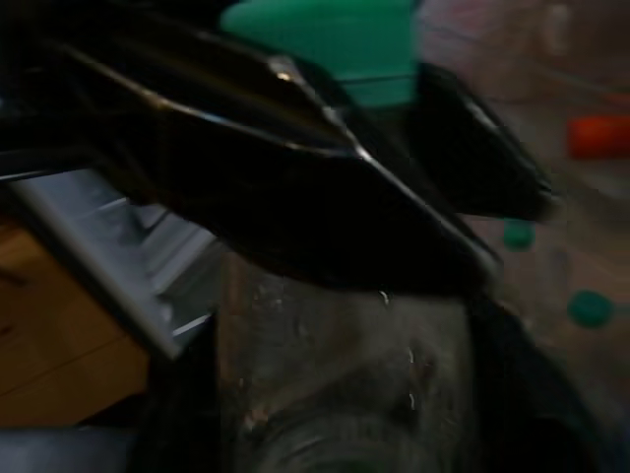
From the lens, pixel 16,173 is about 12.9 cm away.
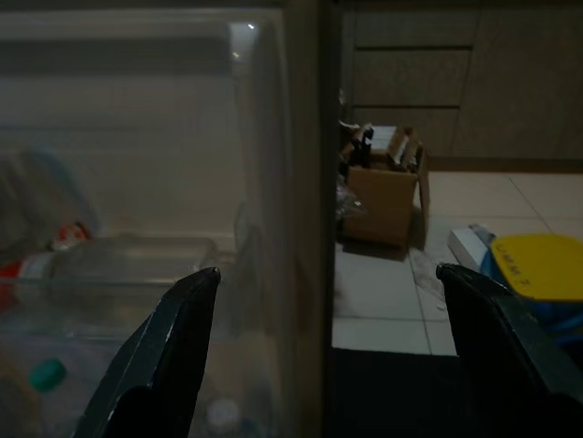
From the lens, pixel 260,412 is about 33.6 cm away.
